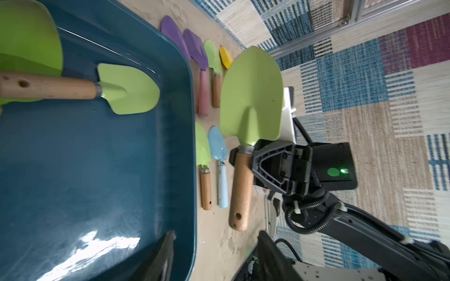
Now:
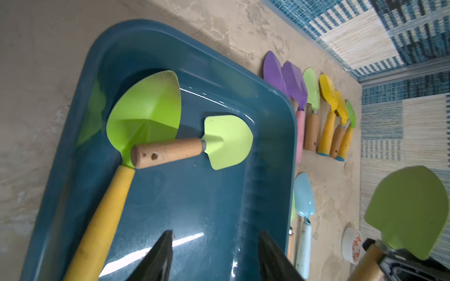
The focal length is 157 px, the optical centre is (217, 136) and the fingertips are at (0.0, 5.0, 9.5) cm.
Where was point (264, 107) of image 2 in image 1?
[161, 57]
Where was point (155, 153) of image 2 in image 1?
[25, 81]
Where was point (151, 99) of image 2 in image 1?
[14, 30]
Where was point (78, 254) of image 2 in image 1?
out of view
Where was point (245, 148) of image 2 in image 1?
[152, 99]
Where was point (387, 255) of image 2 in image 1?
[253, 155]
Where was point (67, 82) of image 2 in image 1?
out of view
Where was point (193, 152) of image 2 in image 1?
[84, 91]
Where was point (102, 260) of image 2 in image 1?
out of view
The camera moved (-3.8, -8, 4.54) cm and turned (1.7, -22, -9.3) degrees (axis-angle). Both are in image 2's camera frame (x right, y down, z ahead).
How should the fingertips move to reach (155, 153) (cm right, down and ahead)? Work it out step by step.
In image 1: (25, 81)
Lens distortion: small
Without the rotation = (25, 81) rotated by (-1.7, 22, 9.3) degrees = (139, 83)
Disparity in y = 83 − 153 = -70 px
Pixels from centre = 83 − 136 = -53 px
Depth = (focal length × move down − pixels from centre × move ahead) ÷ disparity = (157 × (-8) − (-53) × 4.54) ÷ (-70) = (-1256 − (-240.62)) ÷ (-70) = -1015.38 ÷ (-70) = 14.5 cm
Right of the camera = (x − centre x) × depth ÷ focal length = (155 − 217) × 14.5 ÷ 157 = -5.7 cm
Down from the camera = (y − centre y) × depth ÷ focal length = (153 − 136) × 14.5 ÷ 157 = 1.6 cm
From the fingertips = (right, down, depth) − fingertips = (-5.7, 1.6, 14.5) − (0.0, 5.0, 9.5) = (-5.7, -3.4, 5.0) cm
Would the fingertips close on that exact spot? no
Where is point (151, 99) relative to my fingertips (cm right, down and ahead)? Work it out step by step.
In image 1: (14, 30)
Lens distortion: small
Without the rotation = (14, 30) rotated by (-1.7, 22, 9.3) degrees = (139, 47)
Disparity in y = 47 − 99 = -52 px
Pixels from centre = 47 − 136 = -89 px
Depth = (focal length × move down − pixels from centre × move ahead) ÷ disparity = (157 × (-8) − (-89) × 4.54) ÷ (-52) = (-1256 − (-404.06)) ÷ (-52) = -851.94 ÷ (-52) = 16.4 cm
Right of the camera ≈ -7.0 cm
Down from the camera ≈ -3.7 cm
From the fingertips = (right, down, depth) − fingertips = (-7.0, -3.7, 16.4) − (0.0, 5.0, 9.5) = (-7.0, -8.7, 6.9) cm
Would the fingertips close on that exact spot? no
